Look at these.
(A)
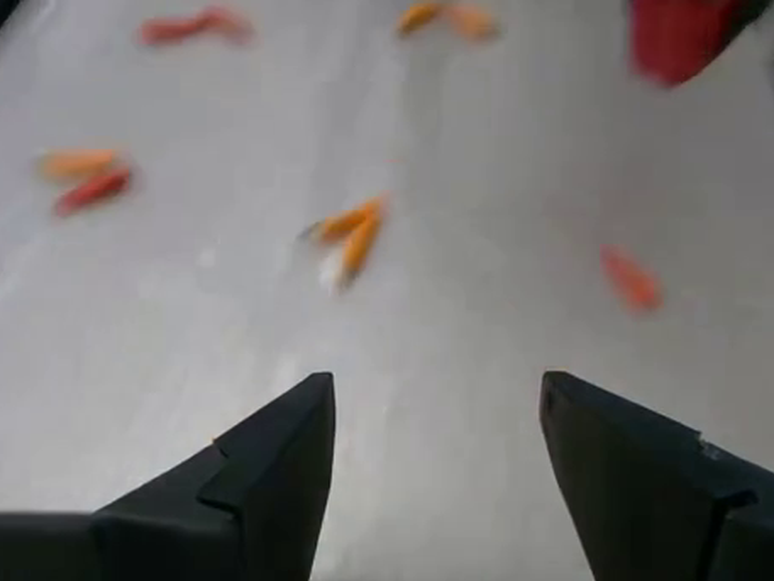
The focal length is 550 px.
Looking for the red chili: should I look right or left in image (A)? left
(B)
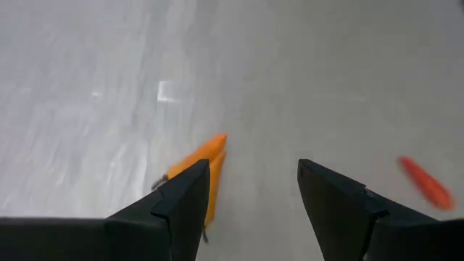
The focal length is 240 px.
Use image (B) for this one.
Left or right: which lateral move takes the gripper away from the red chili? left
